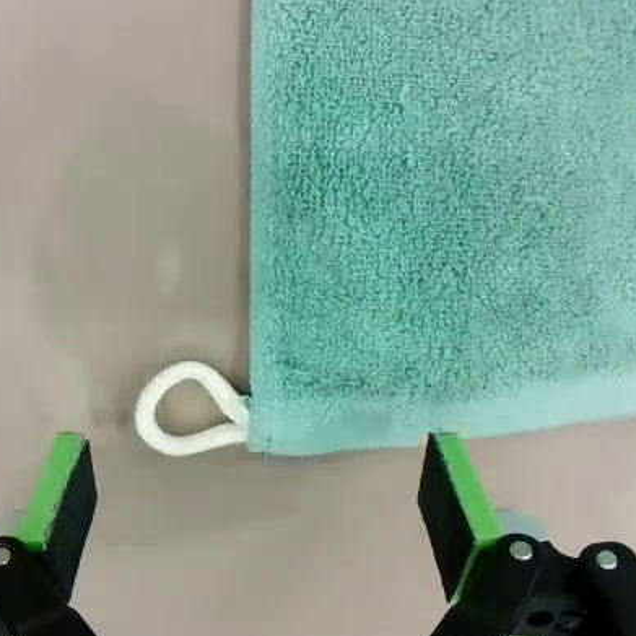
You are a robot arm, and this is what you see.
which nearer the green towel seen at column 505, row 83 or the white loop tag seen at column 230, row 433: green towel
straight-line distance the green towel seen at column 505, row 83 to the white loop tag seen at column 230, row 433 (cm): 11.7
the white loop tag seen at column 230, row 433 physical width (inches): 1.1
